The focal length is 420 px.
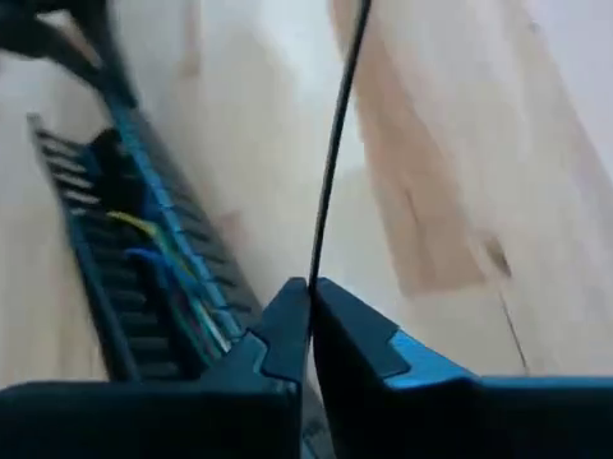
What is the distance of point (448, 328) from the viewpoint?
7.18 inches

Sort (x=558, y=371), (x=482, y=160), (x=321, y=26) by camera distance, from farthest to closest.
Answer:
(x=321, y=26)
(x=482, y=160)
(x=558, y=371)

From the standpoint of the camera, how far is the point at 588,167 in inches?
7.07

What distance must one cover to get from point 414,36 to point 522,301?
145mm

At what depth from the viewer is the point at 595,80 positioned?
18.7 centimetres

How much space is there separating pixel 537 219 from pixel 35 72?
39.7 centimetres

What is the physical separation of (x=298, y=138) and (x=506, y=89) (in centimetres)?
10.6

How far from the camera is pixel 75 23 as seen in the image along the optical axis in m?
0.224

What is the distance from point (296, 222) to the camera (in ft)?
0.725

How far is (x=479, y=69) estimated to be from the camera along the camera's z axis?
20.7cm

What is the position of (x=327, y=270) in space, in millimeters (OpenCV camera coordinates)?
(10, 21, 209)

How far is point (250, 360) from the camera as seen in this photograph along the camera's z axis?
0.063 metres

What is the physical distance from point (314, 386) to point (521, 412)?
0.170 metres

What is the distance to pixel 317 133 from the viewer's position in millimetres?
230

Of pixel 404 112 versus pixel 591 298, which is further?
pixel 404 112

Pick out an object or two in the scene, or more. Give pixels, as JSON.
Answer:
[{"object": "thin black strand", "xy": [333, 152]}]

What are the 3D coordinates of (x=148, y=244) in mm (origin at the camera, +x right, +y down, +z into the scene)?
(-88, 8, 225)

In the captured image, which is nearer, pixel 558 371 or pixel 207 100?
pixel 558 371
